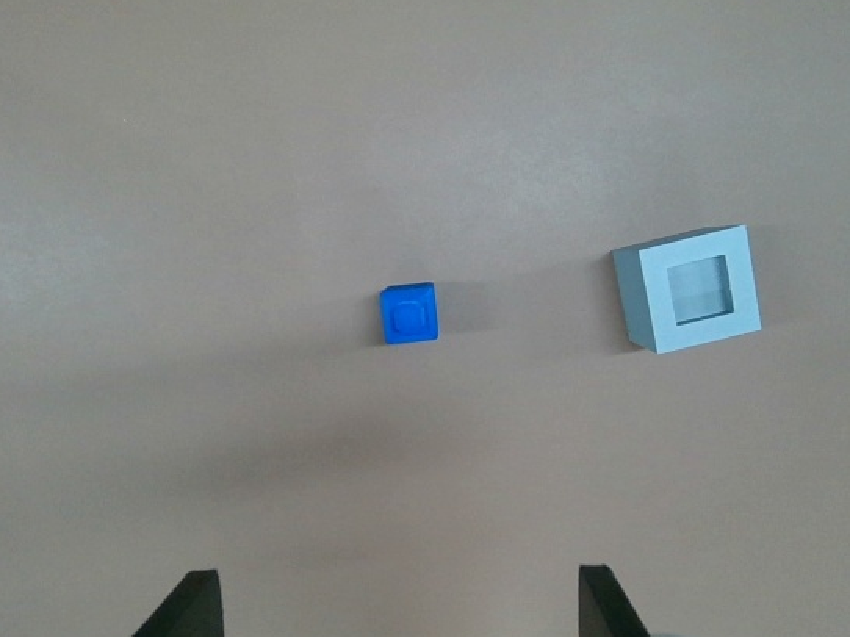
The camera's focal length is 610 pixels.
Input: In order to align with the light blue cube, should the arm translate left or right?
Output: Right
Input: How far above or below the gripper's pointing line does the light blue cube sit in the in-hand camera, in metres?
Output: Up by 0.063 meters
Input: Distance from the jaw tips to the light blue cube along the approach axis, in metres?
Output: 0.368 meters
